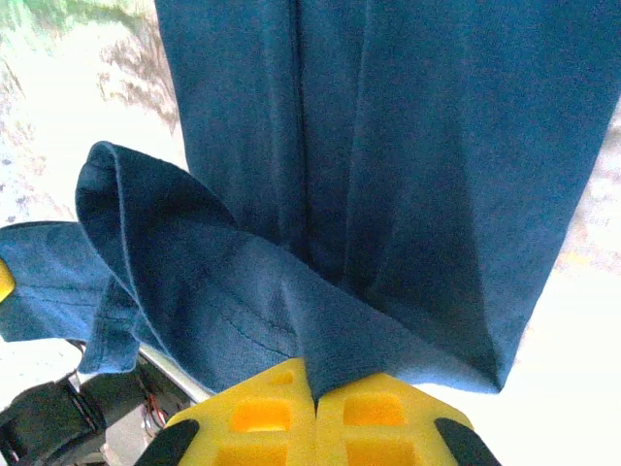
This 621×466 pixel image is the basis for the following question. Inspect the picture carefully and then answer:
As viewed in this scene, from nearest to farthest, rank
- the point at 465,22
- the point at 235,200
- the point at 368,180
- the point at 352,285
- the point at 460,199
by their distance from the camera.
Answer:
the point at 465,22 → the point at 460,199 → the point at 368,180 → the point at 352,285 → the point at 235,200

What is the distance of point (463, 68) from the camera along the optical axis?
129mm

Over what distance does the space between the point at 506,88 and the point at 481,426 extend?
0.161m

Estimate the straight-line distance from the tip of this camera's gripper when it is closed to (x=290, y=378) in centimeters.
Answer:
1.5

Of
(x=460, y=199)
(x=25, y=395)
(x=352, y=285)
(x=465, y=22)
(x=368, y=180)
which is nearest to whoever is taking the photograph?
(x=465, y=22)

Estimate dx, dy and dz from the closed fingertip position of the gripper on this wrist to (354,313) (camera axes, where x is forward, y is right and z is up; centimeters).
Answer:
(0.0, 0.9, 1.6)

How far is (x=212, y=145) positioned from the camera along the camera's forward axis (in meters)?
0.231

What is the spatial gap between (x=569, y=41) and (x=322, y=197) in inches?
4.55

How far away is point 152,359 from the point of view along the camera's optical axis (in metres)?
0.448

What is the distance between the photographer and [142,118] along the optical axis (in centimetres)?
27.8

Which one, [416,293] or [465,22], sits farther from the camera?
[416,293]

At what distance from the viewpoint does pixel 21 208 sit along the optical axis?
0.573 metres

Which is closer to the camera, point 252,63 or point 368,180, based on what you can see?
point 368,180

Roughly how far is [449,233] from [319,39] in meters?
0.099

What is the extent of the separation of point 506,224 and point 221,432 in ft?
0.397

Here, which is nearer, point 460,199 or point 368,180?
point 460,199

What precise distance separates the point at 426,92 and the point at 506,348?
109 millimetres

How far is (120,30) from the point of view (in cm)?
25.6

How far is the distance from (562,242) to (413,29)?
3.63 inches

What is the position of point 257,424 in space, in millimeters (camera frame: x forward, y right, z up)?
(73, -11, -37)

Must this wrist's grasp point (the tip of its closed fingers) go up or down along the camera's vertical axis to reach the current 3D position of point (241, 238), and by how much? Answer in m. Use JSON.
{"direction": "up", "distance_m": 0.034}

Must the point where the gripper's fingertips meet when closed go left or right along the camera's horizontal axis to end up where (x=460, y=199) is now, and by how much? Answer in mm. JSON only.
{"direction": "right", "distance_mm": 56}

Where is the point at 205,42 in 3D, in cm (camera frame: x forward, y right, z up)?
(20.5, -5.8, 10.4)

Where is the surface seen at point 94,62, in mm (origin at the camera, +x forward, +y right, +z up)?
(292, -169, 133)

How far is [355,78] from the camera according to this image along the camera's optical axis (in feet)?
0.522

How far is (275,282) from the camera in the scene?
12.5 cm

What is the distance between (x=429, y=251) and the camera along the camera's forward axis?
160mm
